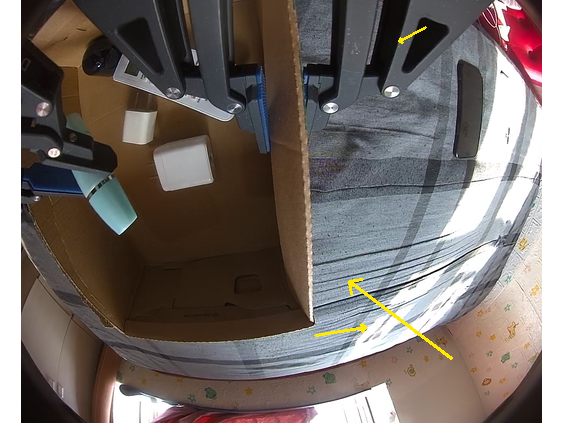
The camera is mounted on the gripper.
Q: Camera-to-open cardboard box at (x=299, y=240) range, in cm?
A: ~11.7 cm
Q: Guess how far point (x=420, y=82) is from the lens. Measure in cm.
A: ~16.4 cm
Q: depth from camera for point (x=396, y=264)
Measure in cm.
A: ~32.3 cm
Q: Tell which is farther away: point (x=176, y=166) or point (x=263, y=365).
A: Point (x=263, y=365)
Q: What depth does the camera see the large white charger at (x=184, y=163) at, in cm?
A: ~15.2 cm
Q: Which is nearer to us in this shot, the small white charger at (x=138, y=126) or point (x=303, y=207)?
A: Point (x=303, y=207)
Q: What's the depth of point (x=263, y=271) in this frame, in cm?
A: ~21.3 cm
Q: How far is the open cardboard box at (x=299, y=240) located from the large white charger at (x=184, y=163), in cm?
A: ~11.3 cm
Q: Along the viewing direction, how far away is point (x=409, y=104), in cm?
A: ~17.8 cm
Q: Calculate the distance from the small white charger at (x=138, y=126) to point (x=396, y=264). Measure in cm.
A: ~42.9 cm
